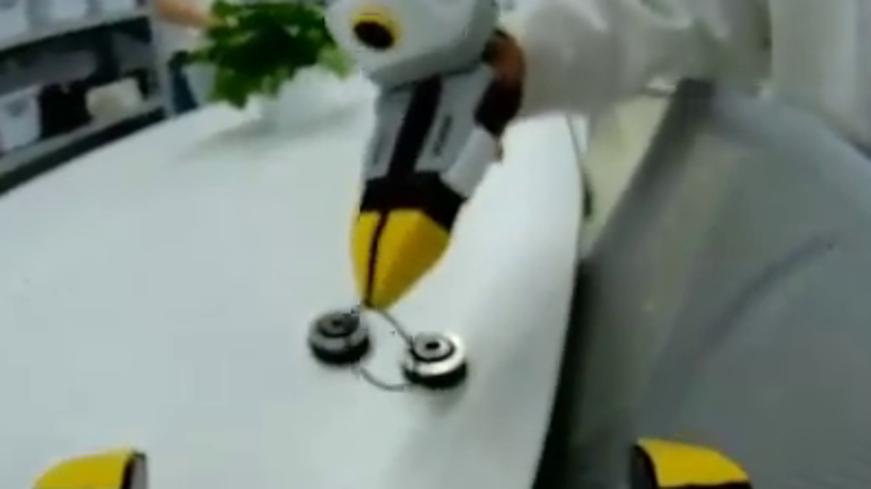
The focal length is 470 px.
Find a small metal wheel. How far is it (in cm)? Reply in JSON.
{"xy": [338, 336], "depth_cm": 30.7}
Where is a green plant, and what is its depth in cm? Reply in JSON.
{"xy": [259, 44], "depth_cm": 84.1}
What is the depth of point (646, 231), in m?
0.312
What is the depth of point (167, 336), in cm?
35.0
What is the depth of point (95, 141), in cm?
246.5
